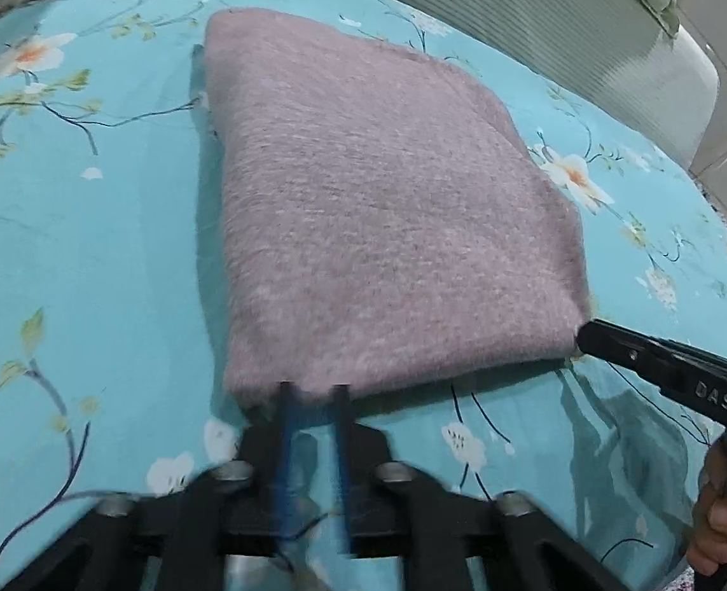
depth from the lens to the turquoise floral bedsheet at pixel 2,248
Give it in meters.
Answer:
0.126 m or so.
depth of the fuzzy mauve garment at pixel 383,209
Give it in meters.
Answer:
0.171 m or so.
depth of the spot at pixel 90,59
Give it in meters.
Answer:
0.222 m or so.
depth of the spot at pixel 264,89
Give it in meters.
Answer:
0.178 m or so.
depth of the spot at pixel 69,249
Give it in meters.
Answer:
0.143 m or so.
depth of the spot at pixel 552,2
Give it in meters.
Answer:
0.442 m or so.
